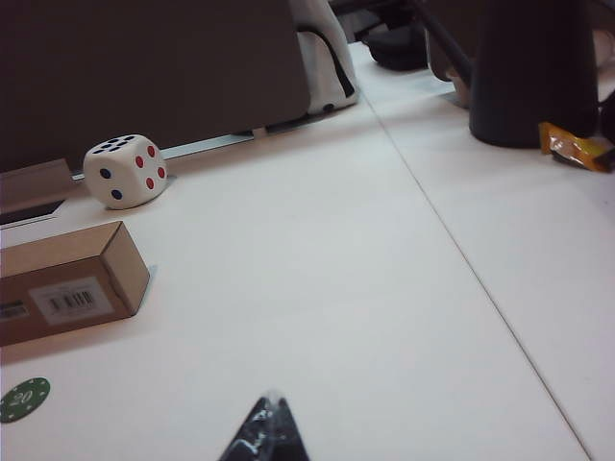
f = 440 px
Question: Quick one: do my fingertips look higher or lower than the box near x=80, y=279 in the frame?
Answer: Lower

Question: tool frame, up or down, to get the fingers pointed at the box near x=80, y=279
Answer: Down

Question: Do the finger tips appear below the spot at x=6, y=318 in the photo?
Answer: Yes

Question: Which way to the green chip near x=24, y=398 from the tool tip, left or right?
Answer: Left

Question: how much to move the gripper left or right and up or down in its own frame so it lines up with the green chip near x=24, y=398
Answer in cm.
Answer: Left 21.2 cm and down 19.9 cm

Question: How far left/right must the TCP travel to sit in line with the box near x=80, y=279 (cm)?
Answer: Left 19.2 cm

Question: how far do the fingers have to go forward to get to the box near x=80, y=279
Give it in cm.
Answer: 22.7 cm

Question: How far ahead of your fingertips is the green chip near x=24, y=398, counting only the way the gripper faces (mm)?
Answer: 148 mm

